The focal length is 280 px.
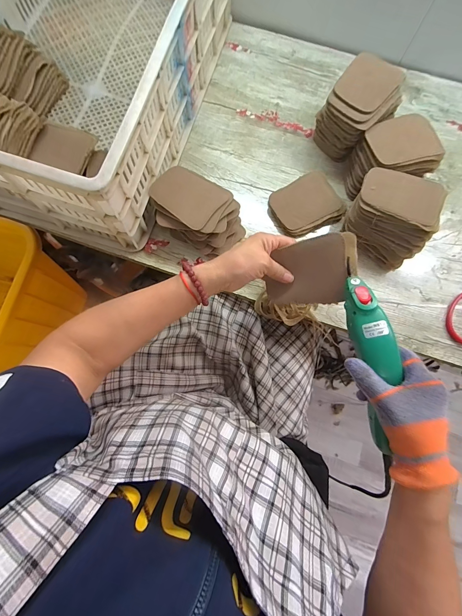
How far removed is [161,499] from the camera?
20.9cm

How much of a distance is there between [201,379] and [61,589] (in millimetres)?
344

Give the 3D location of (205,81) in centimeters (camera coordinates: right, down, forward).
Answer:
(-5.4, -47.3, 57.8)

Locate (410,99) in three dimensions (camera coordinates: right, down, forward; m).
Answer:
(0.387, -0.450, 0.598)

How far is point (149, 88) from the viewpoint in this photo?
0.352m

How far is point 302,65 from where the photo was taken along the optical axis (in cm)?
61.5

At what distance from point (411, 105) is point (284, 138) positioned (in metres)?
0.296

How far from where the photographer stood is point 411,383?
0.957 ft

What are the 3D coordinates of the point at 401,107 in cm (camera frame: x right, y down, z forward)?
(36.6, -42.9, 59.3)

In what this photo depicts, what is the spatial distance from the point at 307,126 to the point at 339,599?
0.714 metres

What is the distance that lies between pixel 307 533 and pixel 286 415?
23.1 centimetres

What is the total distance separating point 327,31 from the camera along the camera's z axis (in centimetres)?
64.2

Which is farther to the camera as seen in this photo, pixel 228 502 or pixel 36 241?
pixel 36 241

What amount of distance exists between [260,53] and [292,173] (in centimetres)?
32.2

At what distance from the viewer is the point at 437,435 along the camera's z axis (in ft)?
0.904

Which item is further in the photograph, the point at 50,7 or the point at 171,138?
the point at 50,7

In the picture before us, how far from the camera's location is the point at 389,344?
310 millimetres

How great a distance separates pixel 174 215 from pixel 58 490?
14.75 inches

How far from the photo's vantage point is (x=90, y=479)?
0.179 m

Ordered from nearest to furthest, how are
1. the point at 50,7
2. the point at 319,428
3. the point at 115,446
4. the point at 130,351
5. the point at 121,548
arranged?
1. the point at 121,548
2. the point at 115,446
3. the point at 130,351
4. the point at 50,7
5. the point at 319,428

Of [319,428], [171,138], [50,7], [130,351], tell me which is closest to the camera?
[130,351]

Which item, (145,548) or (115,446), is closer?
(145,548)

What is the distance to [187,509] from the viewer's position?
218 millimetres
